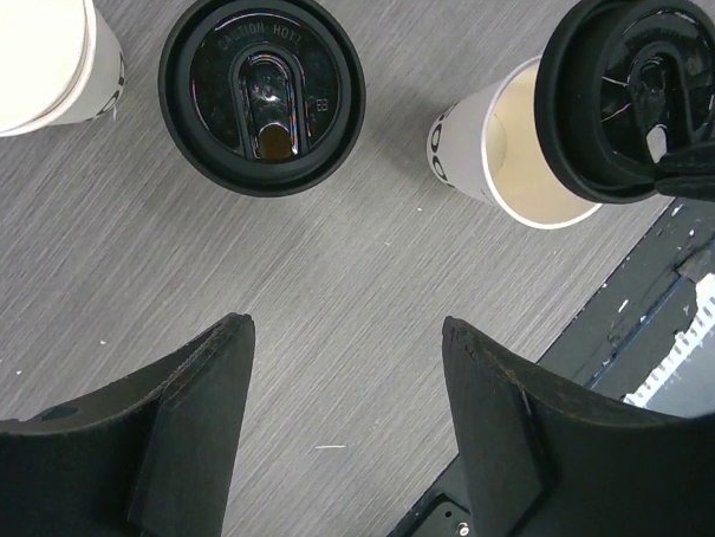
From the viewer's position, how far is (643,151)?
0.184m

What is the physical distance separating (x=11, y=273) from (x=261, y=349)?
0.167 metres

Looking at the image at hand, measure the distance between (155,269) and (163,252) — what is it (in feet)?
0.042

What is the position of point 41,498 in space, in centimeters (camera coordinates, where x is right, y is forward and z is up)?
(-3.7, 5.4, -2.7)

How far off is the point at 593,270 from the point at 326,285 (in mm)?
229

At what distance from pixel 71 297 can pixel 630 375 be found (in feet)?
1.516

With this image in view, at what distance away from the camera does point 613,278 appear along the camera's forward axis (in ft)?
1.308

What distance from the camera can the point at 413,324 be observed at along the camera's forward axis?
14.34 inches

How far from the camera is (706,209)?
1.326 feet

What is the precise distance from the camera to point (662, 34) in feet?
0.577

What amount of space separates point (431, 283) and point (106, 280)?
0.230 m

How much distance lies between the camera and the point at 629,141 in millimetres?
183

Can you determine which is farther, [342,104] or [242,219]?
[242,219]

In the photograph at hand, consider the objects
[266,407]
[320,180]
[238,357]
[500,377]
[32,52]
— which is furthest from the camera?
[266,407]

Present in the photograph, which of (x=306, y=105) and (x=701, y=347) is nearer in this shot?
(x=306, y=105)

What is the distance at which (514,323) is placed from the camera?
0.385 metres

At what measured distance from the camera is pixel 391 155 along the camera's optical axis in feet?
1.083

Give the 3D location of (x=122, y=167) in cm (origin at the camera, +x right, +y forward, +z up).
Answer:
(-14.9, 29.2, 6.4)

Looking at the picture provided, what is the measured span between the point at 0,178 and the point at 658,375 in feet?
1.789

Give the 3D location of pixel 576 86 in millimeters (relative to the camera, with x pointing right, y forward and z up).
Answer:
(84, 176, 70)

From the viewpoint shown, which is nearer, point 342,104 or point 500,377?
point 500,377

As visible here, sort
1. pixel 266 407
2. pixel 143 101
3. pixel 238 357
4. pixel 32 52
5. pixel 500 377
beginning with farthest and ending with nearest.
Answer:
pixel 266 407, pixel 143 101, pixel 32 52, pixel 238 357, pixel 500 377

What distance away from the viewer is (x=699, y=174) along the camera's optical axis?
0.538ft
